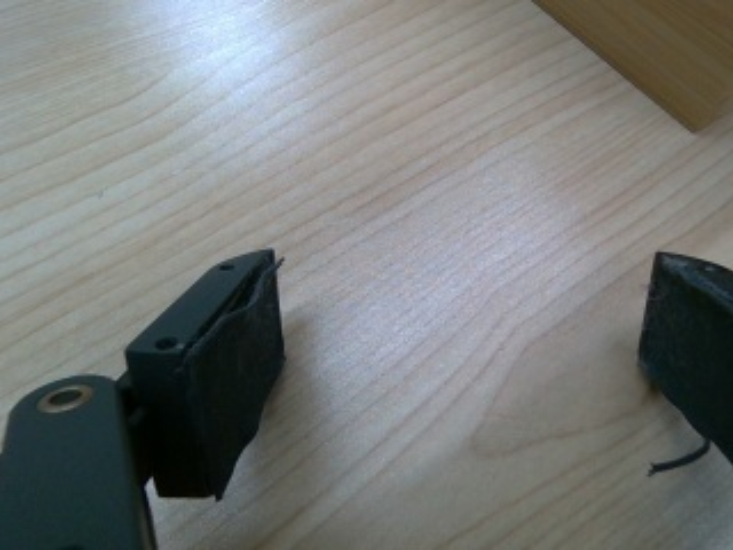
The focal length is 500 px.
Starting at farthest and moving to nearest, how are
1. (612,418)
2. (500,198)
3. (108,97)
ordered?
(108,97)
(500,198)
(612,418)

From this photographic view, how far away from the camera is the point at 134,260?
121 millimetres

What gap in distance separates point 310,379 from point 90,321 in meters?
0.051

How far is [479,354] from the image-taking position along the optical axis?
10.4 cm

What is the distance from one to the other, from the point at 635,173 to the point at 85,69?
0.510 feet

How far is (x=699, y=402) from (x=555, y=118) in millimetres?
85

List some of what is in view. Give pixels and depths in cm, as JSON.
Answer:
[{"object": "box", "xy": [683, 44], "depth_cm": 11.5}]

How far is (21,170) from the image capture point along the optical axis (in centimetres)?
13.5

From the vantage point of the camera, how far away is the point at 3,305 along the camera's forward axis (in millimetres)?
119

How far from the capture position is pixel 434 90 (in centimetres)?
13.8

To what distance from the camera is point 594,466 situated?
0.302 feet

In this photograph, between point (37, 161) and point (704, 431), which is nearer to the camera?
point (704, 431)

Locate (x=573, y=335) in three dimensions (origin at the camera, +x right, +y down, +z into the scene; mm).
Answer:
(45, 13, 104)

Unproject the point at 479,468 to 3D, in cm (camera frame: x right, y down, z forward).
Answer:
(2.2, 3.7, 9.4)

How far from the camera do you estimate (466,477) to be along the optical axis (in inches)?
3.69

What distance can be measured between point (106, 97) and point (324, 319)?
0.305ft

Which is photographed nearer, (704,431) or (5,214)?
(704,431)

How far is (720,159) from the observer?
12.0cm
